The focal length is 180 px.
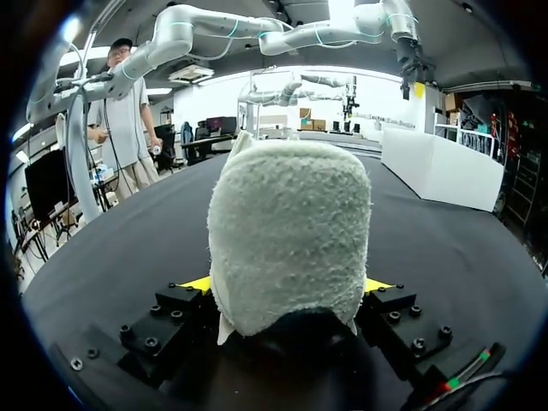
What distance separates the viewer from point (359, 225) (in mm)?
63

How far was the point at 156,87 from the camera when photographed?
3393mm

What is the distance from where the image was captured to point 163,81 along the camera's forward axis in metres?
3.265

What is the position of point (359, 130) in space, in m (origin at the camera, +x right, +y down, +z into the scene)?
(1.521, -1.688, 3.308)

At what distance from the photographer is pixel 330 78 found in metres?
1.226

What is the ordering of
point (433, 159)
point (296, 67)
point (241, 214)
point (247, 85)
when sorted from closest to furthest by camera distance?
point (241, 214)
point (433, 159)
point (247, 85)
point (296, 67)

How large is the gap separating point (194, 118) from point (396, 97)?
19.154 feet

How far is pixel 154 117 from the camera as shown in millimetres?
4696

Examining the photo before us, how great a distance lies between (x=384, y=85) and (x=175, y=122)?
6505 mm

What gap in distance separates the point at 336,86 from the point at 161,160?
4.178 meters

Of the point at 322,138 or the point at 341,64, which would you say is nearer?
the point at 322,138

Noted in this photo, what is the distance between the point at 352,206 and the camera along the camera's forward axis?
0.061m

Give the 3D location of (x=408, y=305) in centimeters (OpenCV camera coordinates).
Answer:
(5.9, 4.6, 6.3)

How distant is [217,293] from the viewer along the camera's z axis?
0.067 meters

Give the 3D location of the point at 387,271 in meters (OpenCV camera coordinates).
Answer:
(0.097, 0.059, 0.148)

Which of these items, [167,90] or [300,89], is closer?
[300,89]

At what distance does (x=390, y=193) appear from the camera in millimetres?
334

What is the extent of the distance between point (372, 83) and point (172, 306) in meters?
4.970

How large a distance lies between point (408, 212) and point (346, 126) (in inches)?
144.21

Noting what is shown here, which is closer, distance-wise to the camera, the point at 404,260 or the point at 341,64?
the point at 404,260

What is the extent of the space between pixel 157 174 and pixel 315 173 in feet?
4.580

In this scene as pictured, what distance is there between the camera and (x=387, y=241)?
19.0 cm

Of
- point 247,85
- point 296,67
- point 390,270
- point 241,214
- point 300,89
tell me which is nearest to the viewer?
point 241,214
